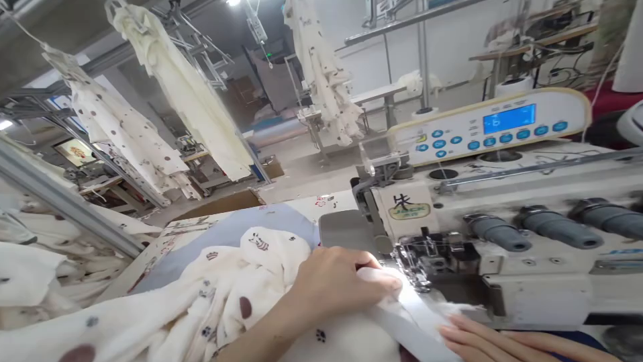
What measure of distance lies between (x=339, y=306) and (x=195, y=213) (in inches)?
50.57

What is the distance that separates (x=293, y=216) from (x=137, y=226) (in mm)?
690

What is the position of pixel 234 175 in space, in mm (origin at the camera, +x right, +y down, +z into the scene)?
(-489, -47, 1124)

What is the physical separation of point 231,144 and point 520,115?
1028 millimetres

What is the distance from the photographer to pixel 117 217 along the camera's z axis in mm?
649

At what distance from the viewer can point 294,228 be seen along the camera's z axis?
1.801 feet

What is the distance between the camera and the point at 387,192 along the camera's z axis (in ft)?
0.735

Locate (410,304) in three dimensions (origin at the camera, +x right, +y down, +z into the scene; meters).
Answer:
(0.082, 0.160, 0.228)

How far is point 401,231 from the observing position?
0.236m

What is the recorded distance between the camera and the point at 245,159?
3.693 ft

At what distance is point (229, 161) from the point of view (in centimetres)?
107.4

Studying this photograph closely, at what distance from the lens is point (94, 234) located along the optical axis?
58.2 cm

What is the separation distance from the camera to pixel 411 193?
224 mm

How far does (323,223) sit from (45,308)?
46.5 cm

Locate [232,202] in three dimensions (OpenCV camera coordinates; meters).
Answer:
(-0.553, 0.176, 1.227)

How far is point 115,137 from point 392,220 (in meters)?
1.462

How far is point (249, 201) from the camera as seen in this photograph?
4.062 feet
